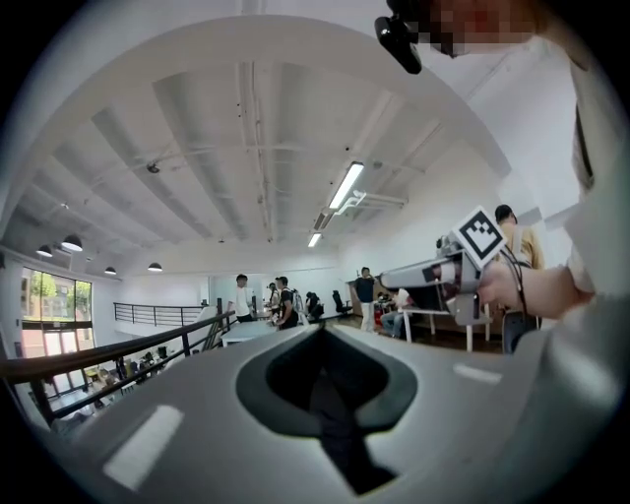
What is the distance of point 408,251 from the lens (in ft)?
10.066

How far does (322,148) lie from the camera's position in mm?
2249

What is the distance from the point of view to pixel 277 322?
225.9 cm

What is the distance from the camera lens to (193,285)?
5.233 m

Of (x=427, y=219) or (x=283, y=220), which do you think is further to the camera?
(x=283, y=220)

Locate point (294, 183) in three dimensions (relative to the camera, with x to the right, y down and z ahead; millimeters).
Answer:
(-520, -1531, 3103)

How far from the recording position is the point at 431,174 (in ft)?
7.295

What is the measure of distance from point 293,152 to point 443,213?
9.334 ft

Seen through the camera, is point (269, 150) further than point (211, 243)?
No

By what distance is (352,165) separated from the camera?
197.6 cm

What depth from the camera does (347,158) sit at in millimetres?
2246

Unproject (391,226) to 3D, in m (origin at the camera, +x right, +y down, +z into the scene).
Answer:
(1.852, -0.650, 3.529)

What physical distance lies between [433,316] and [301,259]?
4.843 meters

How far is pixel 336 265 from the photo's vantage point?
630.3 cm

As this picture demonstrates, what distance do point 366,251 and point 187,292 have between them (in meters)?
7.384

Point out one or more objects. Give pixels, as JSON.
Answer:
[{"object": "black cloth", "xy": [339, 442]}]

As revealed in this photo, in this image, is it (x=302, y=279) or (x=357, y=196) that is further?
(x=302, y=279)

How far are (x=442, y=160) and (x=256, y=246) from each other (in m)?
6.363
